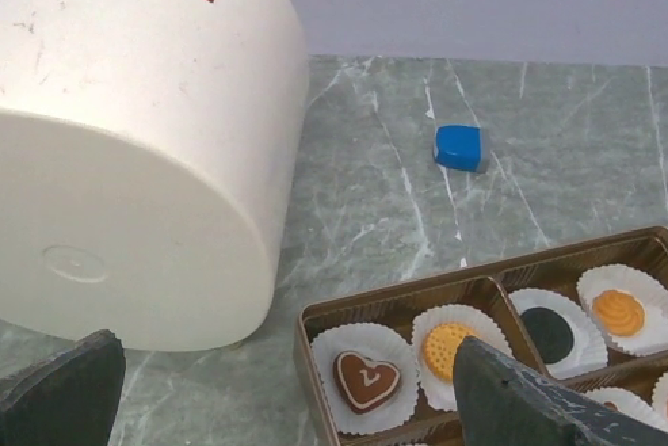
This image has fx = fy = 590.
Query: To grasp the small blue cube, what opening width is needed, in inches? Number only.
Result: 1.9
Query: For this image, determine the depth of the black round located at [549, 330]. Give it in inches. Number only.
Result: 18.3
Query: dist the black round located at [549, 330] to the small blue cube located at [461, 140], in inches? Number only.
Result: 8.0
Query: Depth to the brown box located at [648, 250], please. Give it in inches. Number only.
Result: 19.0
